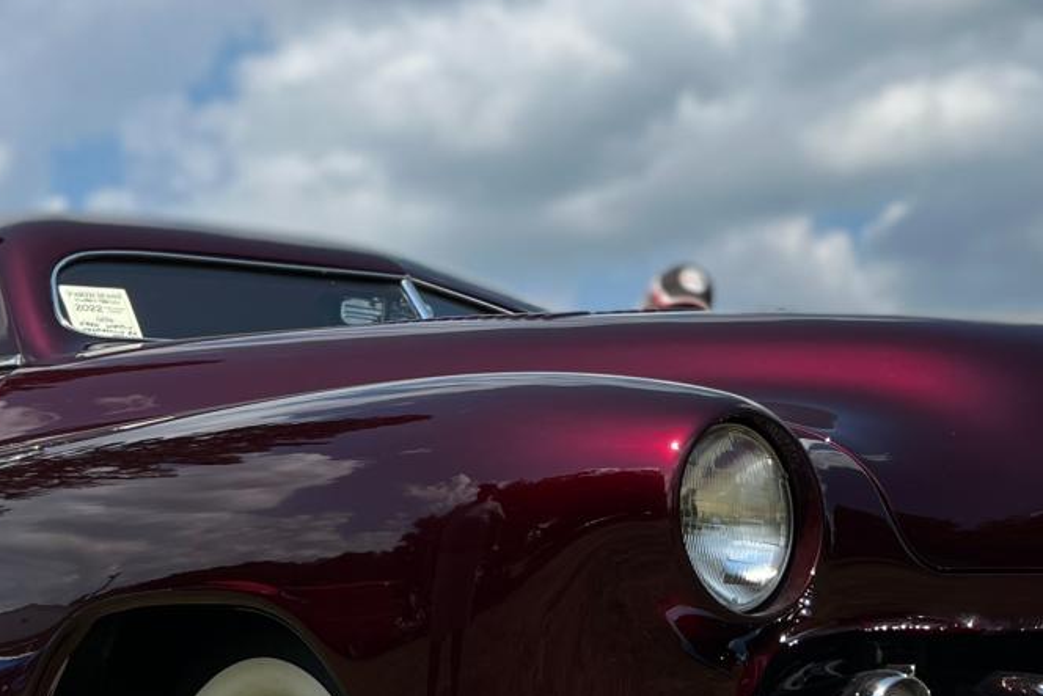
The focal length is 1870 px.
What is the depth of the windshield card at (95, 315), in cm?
334.7
